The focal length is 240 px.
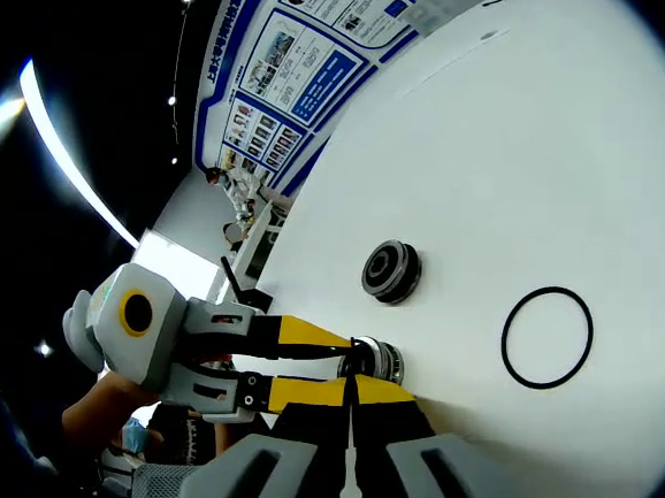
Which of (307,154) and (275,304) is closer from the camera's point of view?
(275,304)

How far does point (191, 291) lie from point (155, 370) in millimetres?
4169

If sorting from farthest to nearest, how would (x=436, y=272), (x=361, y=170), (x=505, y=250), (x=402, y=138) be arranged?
(x=361, y=170) → (x=402, y=138) → (x=436, y=272) → (x=505, y=250)

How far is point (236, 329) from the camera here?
146 millimetres

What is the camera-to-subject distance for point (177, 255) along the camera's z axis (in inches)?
140.59

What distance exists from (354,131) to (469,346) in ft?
1.962

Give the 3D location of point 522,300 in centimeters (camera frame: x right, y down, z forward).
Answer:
(8.6, 2.2, 8.4)

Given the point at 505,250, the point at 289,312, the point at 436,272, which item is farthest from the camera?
the point at 289,312

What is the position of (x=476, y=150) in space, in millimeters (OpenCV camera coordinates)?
(113, -81, 159)

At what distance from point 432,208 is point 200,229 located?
4.381 metres

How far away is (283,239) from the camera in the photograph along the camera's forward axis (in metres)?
0.628

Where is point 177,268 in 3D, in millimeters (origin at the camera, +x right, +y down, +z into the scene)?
(-2630, 290, 3527)

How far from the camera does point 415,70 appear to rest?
0.446 metres

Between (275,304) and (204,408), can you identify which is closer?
(204,408)

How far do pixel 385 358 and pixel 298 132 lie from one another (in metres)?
3.070

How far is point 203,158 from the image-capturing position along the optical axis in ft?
11.865

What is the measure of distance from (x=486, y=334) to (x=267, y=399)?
0.390ft

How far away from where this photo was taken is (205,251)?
380.8 cm

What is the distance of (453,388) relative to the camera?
0.303ft

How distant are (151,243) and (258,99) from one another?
9.654ft

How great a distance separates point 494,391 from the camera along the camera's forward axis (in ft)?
0.243

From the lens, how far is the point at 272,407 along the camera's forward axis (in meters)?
0.109

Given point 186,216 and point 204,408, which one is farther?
point 186,216
